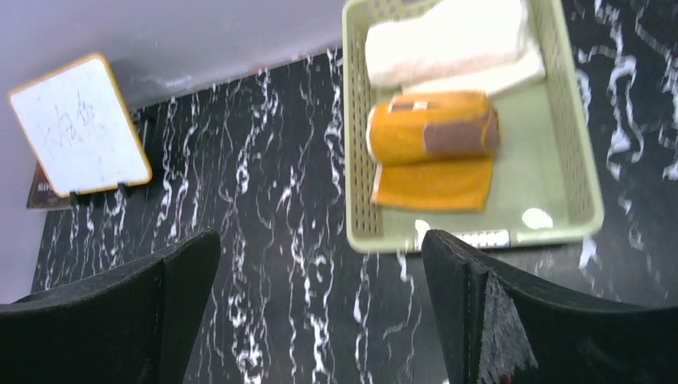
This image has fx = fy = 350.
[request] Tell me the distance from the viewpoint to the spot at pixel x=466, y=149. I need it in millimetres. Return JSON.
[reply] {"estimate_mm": 338}
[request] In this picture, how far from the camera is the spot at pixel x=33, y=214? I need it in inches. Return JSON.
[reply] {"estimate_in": 30.2}
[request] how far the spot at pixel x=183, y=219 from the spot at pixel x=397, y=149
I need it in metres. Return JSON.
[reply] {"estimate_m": 0.387}
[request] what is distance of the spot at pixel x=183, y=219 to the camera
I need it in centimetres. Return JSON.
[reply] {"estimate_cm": 56.7}
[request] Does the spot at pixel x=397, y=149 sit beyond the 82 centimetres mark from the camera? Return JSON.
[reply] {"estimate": false}
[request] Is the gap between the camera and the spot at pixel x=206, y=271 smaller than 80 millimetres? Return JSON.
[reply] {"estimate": false}
